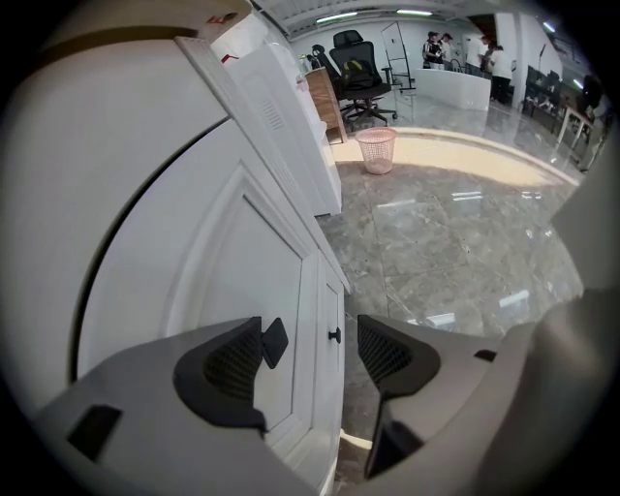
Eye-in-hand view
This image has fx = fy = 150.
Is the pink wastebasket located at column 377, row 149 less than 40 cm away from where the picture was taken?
no
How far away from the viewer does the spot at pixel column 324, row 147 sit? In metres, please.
0.619 m
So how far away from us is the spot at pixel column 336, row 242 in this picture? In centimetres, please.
78.2 cm
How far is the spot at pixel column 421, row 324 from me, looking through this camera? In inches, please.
17.7 in
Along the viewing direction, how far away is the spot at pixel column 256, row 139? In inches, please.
4.1 in
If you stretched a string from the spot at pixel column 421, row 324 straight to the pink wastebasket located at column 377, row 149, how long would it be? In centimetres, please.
95.8 cm
